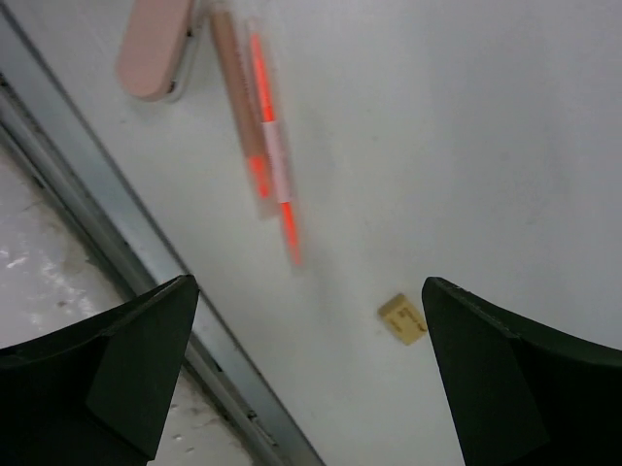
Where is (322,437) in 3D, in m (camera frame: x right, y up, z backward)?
(0.012, -0.170, -0.313)

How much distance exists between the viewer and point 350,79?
0.711 ft

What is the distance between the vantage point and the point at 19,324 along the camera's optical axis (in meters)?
0.25

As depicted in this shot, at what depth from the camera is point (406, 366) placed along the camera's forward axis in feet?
0.96

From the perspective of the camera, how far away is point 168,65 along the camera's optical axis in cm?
17.4

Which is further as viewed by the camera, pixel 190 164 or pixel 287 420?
pixel 287 420

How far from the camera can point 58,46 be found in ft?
0.65

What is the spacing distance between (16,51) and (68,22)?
34 millimetres

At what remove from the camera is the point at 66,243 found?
0.24m

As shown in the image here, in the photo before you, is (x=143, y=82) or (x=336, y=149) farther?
(x=336, y=149)

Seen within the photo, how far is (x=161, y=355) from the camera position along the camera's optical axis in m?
0.12

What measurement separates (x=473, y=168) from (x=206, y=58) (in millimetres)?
173

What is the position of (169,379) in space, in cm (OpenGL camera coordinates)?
(-4.5, -4.8, -12.3)

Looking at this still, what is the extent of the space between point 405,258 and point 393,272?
1.3 cm

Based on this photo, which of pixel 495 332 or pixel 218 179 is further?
pixel 218 179

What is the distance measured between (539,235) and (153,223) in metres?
0.26

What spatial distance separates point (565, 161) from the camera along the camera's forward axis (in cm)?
24.6
